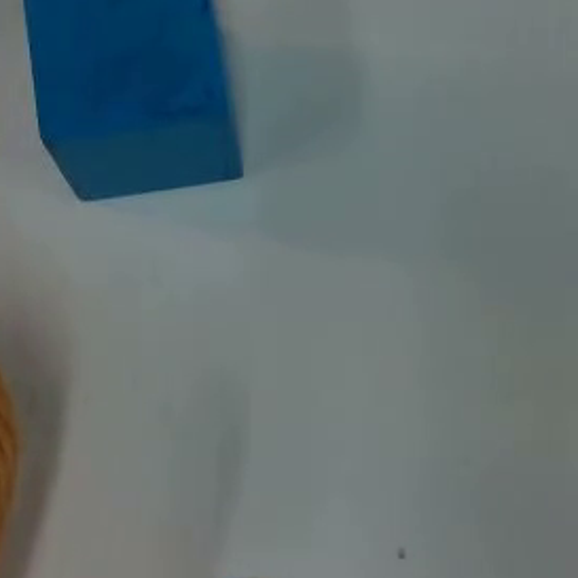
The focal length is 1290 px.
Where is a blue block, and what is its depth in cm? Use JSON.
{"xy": [125, 49], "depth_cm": 34.2}
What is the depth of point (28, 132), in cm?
38.9
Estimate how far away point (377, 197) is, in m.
0.382
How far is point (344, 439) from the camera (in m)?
0.364
